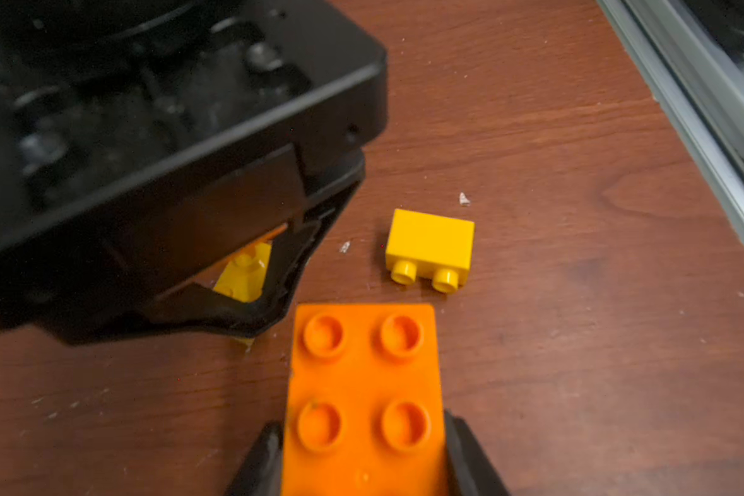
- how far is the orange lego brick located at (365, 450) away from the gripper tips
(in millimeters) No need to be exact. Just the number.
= 18
